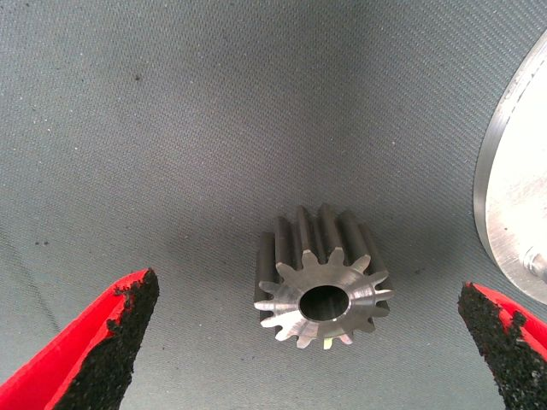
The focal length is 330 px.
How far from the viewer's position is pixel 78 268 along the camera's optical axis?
120mm

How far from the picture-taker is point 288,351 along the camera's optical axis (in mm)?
148

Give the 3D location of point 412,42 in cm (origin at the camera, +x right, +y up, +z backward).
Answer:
(3.5, 4.4, -8.7)

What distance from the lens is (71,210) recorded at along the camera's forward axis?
108 mm

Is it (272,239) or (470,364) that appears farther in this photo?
(470,364)

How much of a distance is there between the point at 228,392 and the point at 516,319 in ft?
0.438

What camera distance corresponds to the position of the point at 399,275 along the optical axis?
0.418 feet

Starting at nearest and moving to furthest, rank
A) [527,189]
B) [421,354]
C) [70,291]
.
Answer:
1. [527,189]
2. [70,291]
3. [421,354]

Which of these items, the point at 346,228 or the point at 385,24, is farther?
the point at 346,228

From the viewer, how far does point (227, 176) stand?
0.104m

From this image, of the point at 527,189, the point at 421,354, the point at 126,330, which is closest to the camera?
the point at 126,330

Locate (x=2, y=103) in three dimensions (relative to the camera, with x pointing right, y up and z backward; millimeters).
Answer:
(-77, 29, -91)

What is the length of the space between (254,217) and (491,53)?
83mm

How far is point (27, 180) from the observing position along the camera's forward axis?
103 millimetres

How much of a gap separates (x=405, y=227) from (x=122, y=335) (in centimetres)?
9.3

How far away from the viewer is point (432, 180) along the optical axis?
0.108 m

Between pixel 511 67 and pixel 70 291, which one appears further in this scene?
pixel 70 291

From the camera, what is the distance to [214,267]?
0.122 metres

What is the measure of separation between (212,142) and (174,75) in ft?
0.068

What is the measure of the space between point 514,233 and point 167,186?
11.5 cm

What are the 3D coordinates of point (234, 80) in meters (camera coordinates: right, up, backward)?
(-0.012, 0.035, -0.090)

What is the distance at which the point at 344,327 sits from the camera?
10.4 cm

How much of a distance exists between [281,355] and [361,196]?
0.085m
